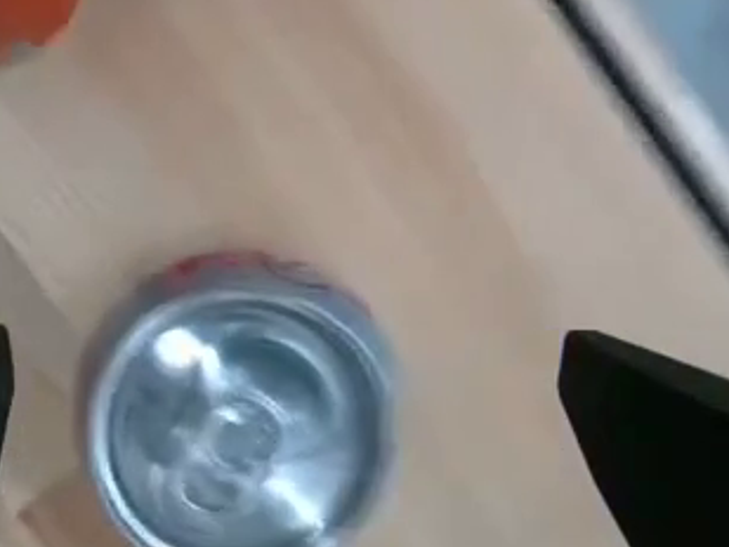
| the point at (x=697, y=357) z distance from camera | 28.6 cm |
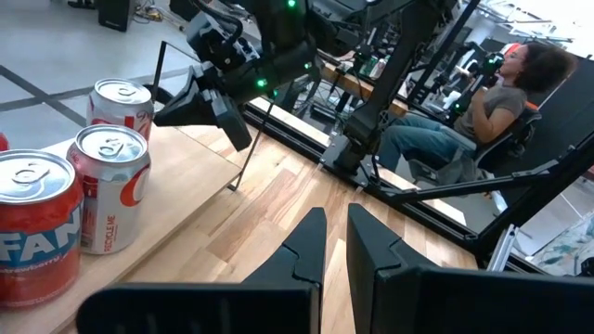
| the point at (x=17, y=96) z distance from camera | 176.5 cm |
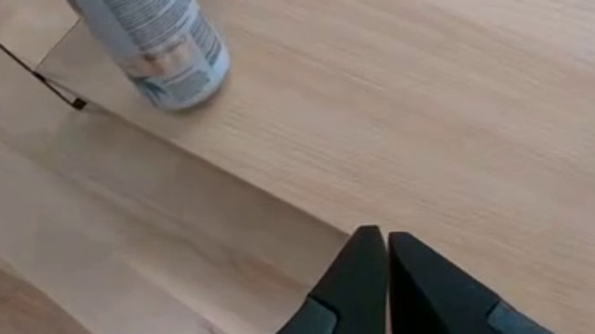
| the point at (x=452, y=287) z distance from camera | 7.7 cm |
